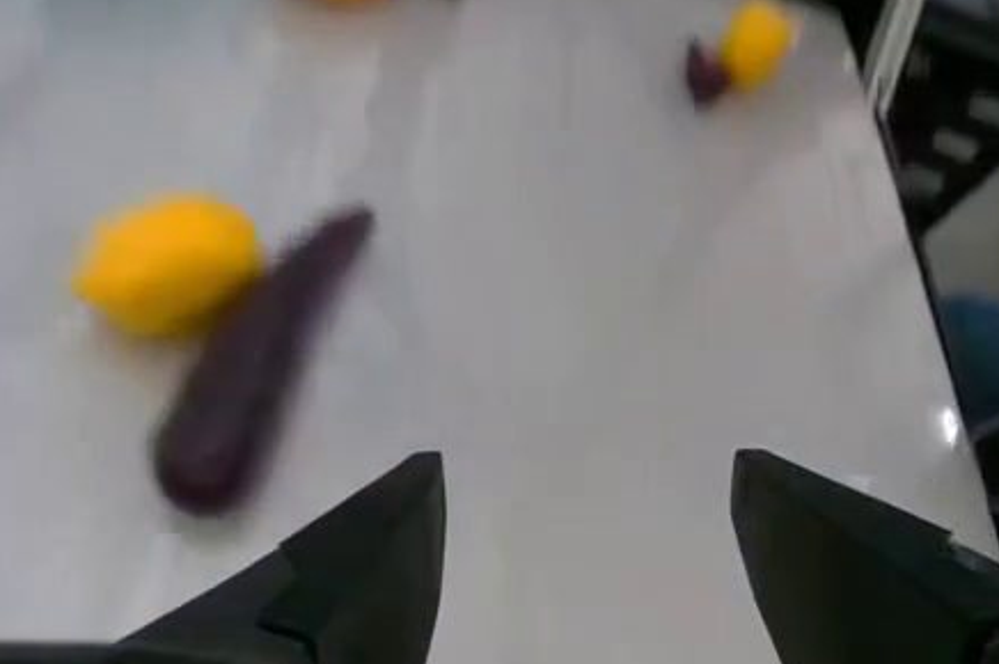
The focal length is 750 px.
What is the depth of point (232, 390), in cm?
25.5
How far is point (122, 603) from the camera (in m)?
0.246
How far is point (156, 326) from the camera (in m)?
0.283
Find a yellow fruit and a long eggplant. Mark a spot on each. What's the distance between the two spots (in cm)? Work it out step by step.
Yellow fruit: at (170, 264), depth ≈ 27.0 cm
Long eggplant: at (248, 360), depth ≈ 26.3 cm
Difference in the image plane ≈ 4.7 cm
Depth difference = 27.0 − 26.3 = 0.7 cm
Total distance = √(difference in the image plane² + depth difference²) = √(4.7² + 0.7²) = 4.8 cm
